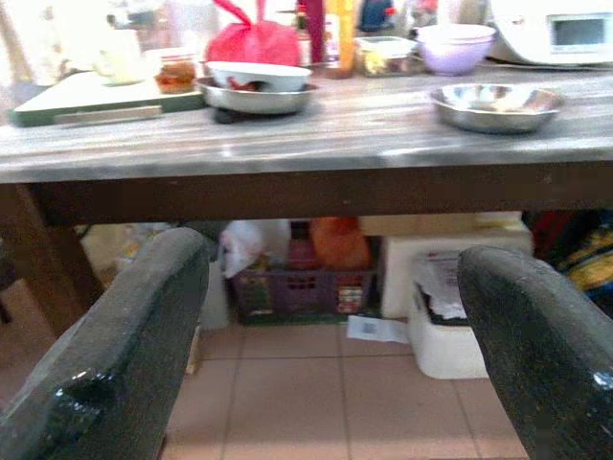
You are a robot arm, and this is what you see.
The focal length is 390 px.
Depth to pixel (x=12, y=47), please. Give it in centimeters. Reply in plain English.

Pixel (x=12, y=47) sits 96 centimeters from the camera.

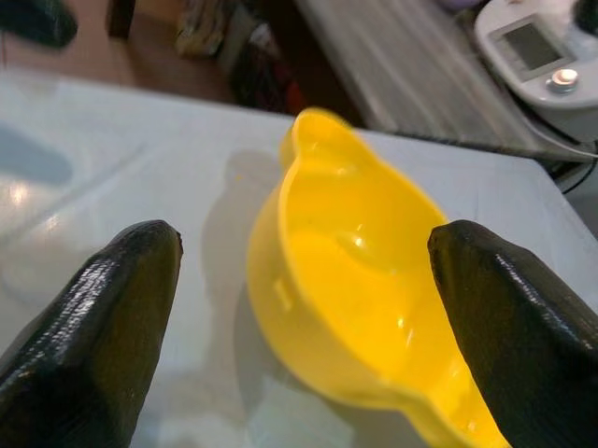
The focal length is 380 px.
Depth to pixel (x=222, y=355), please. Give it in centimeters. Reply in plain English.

Pixel (x=222, y=355) sits 15 centimeters from the camera.

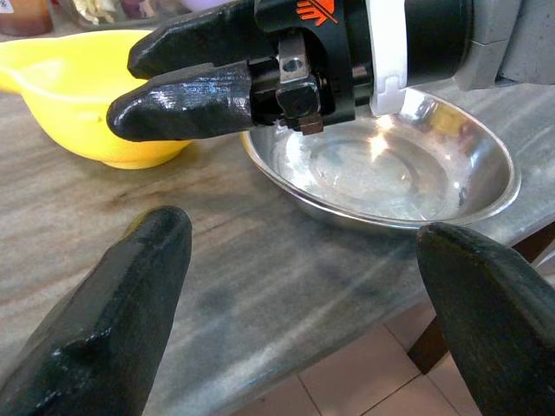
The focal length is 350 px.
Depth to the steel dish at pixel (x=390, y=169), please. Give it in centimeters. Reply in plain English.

The steel dish at pixel (x=390, y=169) sits 23 centimeters from the camera.

